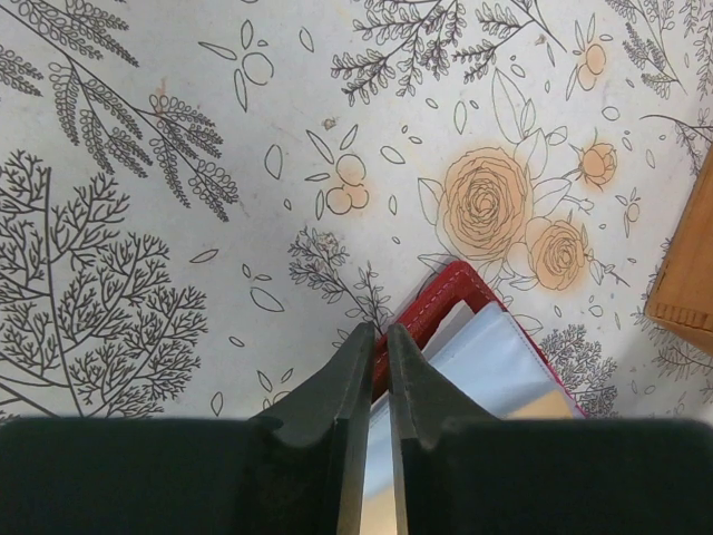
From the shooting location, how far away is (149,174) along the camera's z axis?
0.122 metres

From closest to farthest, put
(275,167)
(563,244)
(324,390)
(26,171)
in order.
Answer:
1. (324,390)
2. (26,171)
3. (275,167)
4. (563,244)

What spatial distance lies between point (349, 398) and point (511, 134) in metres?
0.114

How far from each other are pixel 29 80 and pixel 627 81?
0.194m

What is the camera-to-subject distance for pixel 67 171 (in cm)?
11.5

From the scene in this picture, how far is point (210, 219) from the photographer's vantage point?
12.9cm

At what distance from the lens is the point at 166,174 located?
0.124 meters

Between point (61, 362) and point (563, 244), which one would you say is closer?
point (61, 362)

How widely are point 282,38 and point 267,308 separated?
0.241 ft

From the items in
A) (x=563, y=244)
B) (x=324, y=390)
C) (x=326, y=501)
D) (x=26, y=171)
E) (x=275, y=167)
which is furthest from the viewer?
(x=563, y=244)

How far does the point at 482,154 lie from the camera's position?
159 millimetres

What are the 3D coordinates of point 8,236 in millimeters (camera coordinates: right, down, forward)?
(-79, -7, 113)

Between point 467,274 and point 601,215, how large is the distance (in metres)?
0.069

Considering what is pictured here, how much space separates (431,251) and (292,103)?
0.063 metres

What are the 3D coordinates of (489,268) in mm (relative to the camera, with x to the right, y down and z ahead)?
(47, 0, 167)

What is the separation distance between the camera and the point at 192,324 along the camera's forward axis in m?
0.131

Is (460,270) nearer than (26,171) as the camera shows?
No

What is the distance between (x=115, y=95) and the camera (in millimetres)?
117

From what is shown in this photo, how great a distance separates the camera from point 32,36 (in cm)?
10.9

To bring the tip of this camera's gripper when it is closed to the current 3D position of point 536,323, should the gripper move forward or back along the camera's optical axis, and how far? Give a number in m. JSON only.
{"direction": "forward", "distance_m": 0.031}

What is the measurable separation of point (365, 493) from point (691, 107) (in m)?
0.206

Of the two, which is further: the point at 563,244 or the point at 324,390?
the point at 563,244

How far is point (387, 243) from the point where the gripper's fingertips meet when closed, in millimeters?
28

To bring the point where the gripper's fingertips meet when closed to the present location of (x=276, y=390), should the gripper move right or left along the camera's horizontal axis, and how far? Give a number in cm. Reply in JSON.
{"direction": "left", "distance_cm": 3.1}

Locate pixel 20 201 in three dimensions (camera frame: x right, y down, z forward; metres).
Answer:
(-0.076, -0.015, 0.113)

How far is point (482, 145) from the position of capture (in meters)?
0.158

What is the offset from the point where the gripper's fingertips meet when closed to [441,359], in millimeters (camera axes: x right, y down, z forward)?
(21, 10, 10)
